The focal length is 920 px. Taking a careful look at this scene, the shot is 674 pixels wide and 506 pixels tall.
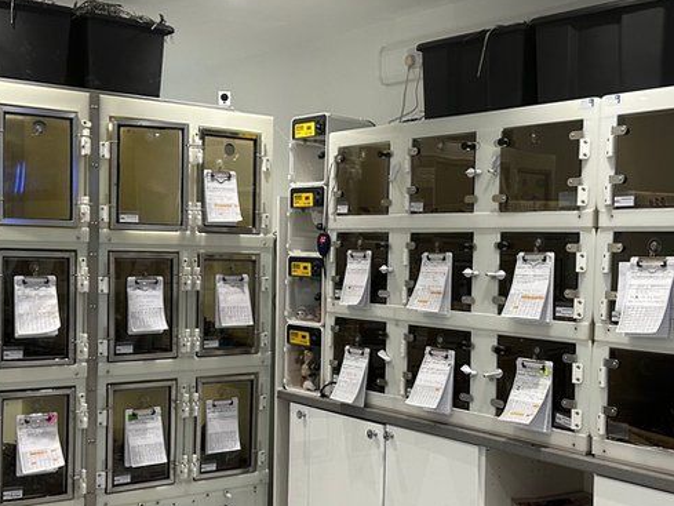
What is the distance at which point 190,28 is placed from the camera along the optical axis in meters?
5.33

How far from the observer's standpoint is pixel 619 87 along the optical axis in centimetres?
304

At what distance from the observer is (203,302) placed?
442cm

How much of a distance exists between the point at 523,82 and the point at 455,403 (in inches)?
49.0

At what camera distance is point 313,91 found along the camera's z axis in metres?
5.40

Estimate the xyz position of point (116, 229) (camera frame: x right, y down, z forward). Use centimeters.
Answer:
(-97, -10, 417)

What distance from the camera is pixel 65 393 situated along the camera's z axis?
4096 millimetres

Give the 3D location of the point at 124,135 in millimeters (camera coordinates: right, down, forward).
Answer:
(-935, -516, 4186)

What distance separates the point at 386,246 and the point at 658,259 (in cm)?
134

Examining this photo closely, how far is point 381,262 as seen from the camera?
3.94 meters

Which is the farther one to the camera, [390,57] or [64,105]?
[390,57]

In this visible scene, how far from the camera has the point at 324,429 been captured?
4.15m

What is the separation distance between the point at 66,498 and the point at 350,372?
4.47 ft

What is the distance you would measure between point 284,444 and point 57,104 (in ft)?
6.25

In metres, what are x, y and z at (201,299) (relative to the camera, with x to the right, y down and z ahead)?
(-0.63, 0.22, 4.41)

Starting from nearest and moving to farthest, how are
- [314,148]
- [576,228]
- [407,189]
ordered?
[576,228] < [407,189] < [314,148]

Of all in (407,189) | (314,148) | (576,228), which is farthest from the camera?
(314,148)

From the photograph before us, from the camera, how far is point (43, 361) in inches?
159

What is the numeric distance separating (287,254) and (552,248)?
1.62 m

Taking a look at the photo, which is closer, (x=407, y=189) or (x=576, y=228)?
(x=576, y=228)

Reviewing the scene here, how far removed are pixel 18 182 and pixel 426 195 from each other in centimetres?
171

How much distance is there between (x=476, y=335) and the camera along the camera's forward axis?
11.3ft

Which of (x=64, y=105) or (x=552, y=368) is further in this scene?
(x=64, y=105)
